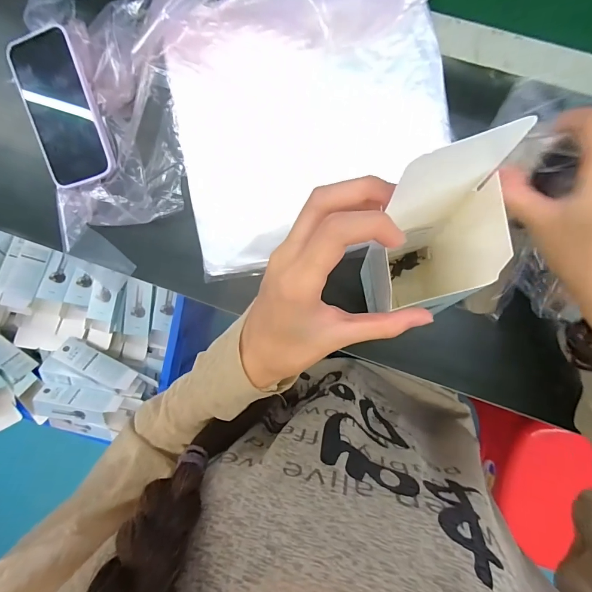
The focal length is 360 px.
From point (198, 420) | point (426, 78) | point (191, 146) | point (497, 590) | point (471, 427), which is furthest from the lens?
point (471, 427)

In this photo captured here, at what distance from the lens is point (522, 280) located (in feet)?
1.119

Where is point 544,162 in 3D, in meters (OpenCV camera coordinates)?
(0.175, -0.094, 0.256)

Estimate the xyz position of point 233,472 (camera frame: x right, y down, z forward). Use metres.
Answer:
(-0.045, 0.125, 0.252)

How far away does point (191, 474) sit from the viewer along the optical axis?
23.8cm

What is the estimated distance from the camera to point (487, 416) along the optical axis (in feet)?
2.498

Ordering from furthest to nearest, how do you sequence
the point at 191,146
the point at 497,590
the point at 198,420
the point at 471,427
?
the point at 471,427, the point at 191,146, the point at 198,420, the point at 497,590

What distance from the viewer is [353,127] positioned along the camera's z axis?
0.349 m

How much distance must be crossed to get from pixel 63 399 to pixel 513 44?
1014 millimetres

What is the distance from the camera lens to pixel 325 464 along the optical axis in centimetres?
26.5

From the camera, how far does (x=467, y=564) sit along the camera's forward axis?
0.208 metres

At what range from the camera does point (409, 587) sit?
0.193m

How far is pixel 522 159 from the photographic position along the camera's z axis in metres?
0.260

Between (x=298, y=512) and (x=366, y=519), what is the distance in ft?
0.140

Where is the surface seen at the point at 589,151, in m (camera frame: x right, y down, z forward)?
(0.190, -0.094, 0.235)

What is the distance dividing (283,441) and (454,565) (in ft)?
0.437

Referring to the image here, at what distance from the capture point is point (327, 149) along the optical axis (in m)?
0.360

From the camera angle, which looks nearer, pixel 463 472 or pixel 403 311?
pixel 403 311

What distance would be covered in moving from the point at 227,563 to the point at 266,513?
0.114 ft

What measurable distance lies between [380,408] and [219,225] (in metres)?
0.270

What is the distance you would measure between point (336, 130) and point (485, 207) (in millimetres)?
156

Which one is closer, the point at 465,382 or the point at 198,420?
the point at 198,420

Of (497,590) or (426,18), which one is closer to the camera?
(497,590)
